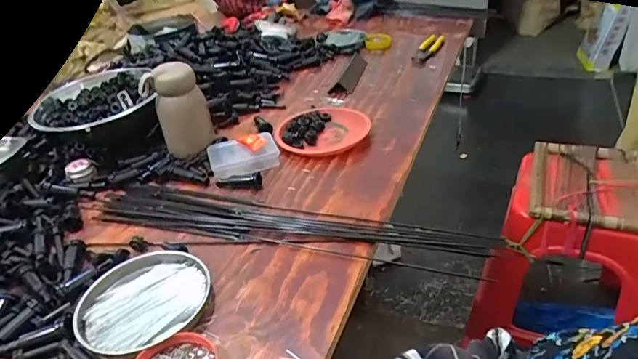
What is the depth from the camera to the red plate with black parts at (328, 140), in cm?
73.6
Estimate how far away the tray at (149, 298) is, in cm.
46.7
